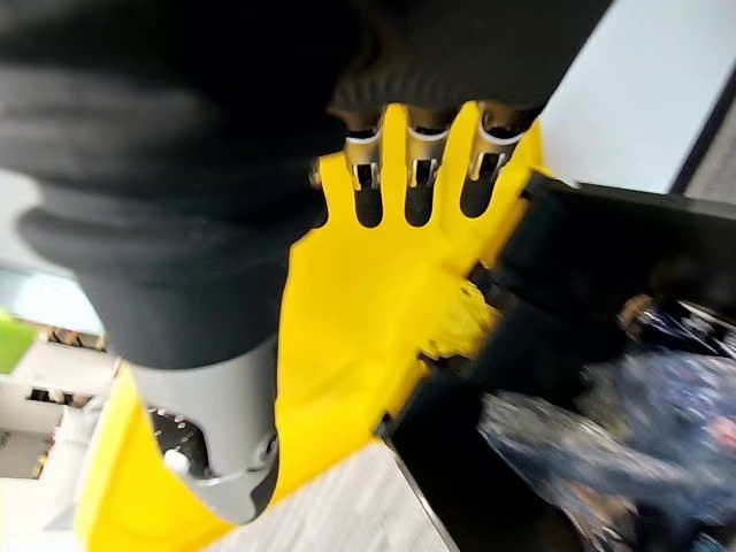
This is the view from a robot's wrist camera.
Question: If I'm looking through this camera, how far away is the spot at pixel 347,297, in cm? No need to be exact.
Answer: 33

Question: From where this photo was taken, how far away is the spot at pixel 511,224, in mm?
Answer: 346

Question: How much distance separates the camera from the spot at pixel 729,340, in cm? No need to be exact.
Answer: 38

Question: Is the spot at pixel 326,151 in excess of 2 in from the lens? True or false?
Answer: True.

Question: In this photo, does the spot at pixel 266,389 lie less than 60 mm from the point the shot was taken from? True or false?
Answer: False.

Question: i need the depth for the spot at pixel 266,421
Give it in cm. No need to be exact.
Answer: 9

